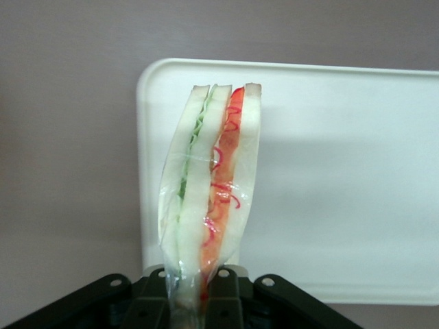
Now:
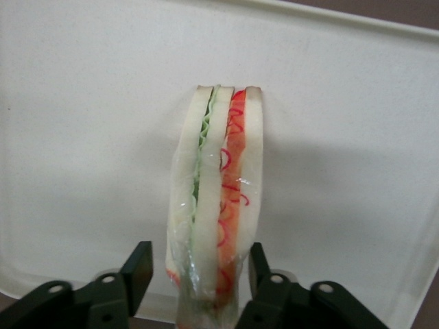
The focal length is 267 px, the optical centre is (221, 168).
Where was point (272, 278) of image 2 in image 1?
on the gripper
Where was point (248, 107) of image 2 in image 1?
moved
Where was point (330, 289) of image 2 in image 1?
on the gripper
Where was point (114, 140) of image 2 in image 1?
hidden
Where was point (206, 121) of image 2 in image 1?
moved
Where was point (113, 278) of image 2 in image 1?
on the gripper
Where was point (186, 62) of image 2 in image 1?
[292, 112]
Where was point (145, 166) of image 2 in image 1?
[263, 188]
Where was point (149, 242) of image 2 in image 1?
on the gripper
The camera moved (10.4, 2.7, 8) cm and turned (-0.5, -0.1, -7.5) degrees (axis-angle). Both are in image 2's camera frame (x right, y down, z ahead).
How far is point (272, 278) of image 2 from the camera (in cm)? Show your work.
In image 1: it moves with the camera, so can't triangulate
Depth ≈ 11.4 cm
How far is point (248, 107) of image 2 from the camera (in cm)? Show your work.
In image 1: it moved, so can't triangulate
Depth ≈ 17.7 cm
